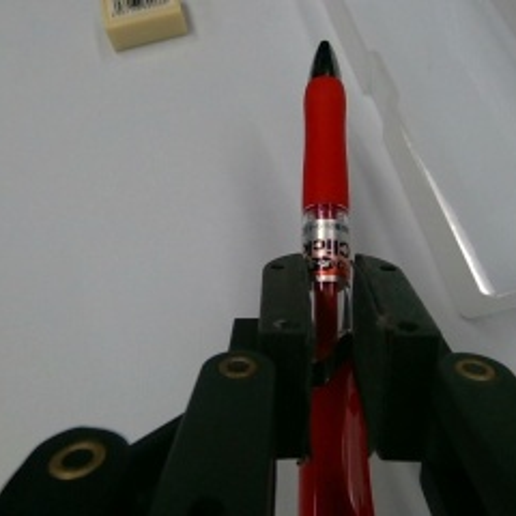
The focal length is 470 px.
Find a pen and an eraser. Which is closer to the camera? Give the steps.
Pen: pixel (334, 495), depth ~ 7.9 cm
Eraser: pixel (142, 22), depth ~ 18.9 cm
Depths: 7.9 < 18.9
Closer to the camera: pen
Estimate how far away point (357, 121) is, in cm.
17.5
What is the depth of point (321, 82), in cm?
10.1
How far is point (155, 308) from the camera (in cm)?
14.8
